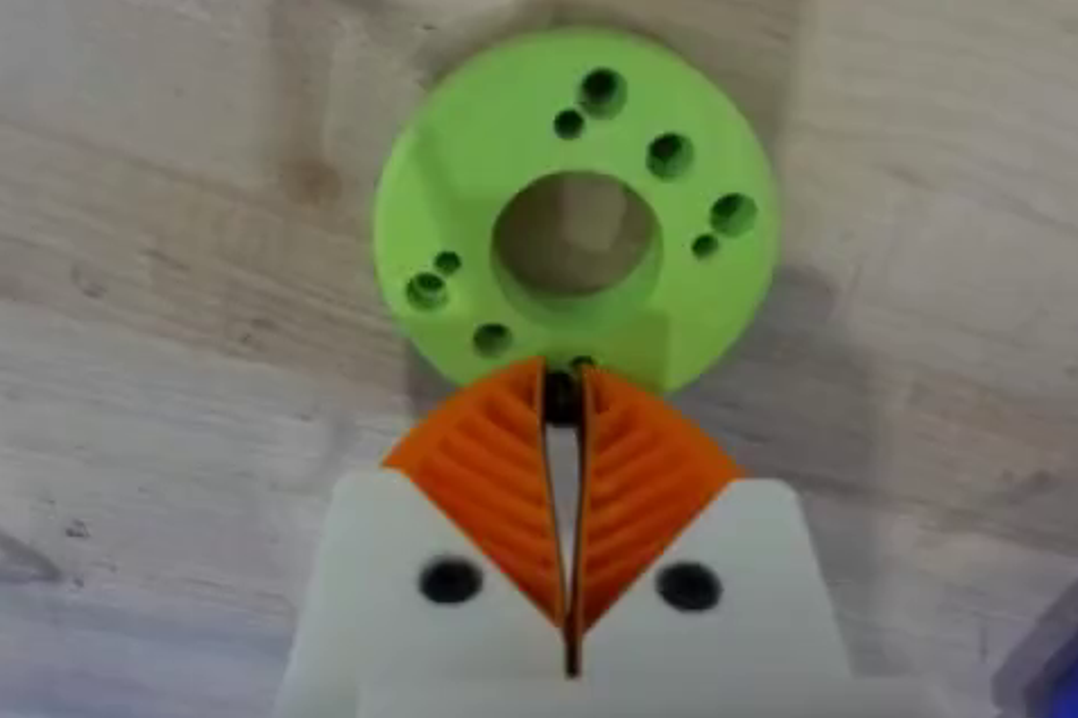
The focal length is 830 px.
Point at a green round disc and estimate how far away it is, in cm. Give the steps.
Pixel: (578, 100)
Endpoints: (377, 201), (776, 215)
Size in pixels = sqrt((776 - 377)**2 + (215 - 201)**2) = 399 px
True size ~ 9.1 cm
Depth = focal length * true size / size in pixels = 830 * 9.1 / 399 = 18.9 cm
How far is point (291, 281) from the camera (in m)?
0.21
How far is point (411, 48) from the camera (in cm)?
18.0
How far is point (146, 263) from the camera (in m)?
0.20
